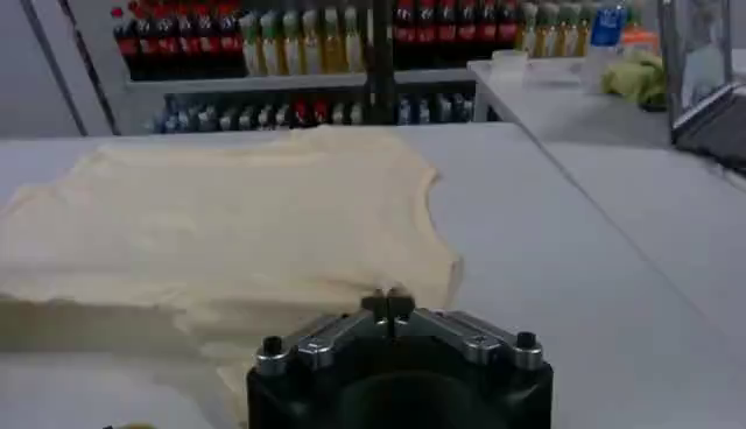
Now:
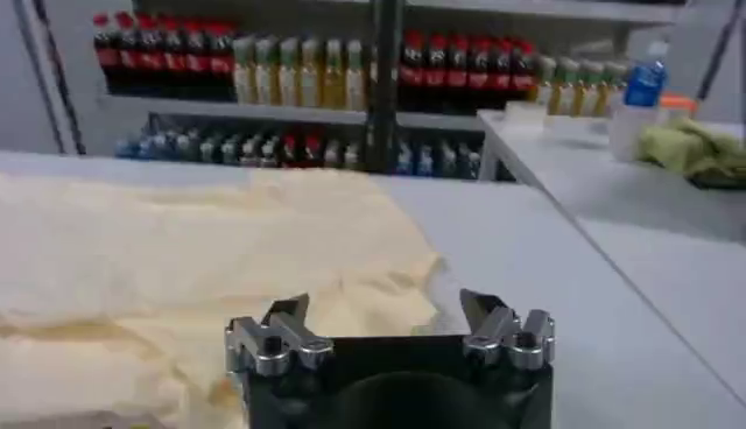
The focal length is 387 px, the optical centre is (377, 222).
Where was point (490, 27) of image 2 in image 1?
out of view
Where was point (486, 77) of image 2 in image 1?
[474, 29]
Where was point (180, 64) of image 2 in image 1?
[193, 46]
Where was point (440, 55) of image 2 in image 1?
[429, 12]
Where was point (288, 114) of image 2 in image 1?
[295, 83]
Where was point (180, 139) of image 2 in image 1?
[200, 116]
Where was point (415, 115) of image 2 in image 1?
[411, 73]
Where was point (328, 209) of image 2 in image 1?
[355, 154]
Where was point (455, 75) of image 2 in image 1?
[445, 30]
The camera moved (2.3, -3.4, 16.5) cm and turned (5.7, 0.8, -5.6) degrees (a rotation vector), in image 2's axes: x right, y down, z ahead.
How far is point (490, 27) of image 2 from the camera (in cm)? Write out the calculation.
Match in image 1: out of view, so can't triangulate
Depth ≈ 142.3 cm
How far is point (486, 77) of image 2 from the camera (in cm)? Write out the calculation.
Match in image 1: (474, 29)
Lens distortion: small
Without the rotation = (474, 29) rotated by (-5.7, -0.8, 5.6) degrees = (480, 85)
Disparity in y = 85 - 77 = 8 px, too small to triangulate
Depth ≈ 124.1 cm
